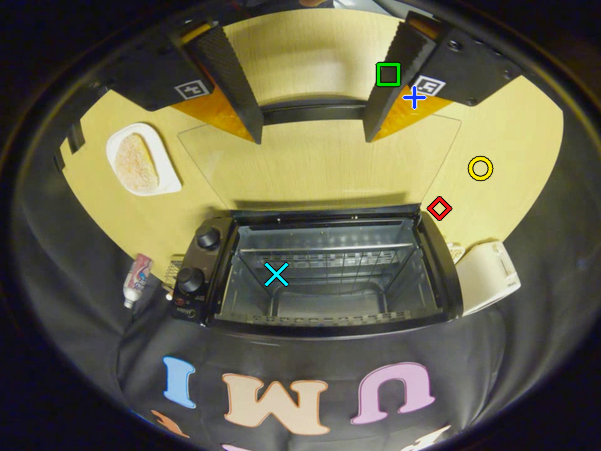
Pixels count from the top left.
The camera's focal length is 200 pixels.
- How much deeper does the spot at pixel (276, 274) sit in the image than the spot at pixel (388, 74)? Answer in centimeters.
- 30.8 cm.
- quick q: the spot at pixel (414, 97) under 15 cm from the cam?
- Yes.
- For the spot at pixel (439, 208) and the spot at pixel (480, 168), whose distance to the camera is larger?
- The spot at pixel (439, 208).
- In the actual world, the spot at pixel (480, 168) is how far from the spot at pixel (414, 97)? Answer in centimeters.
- 25.6 cm.
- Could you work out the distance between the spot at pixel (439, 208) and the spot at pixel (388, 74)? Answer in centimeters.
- 28.3 cm.
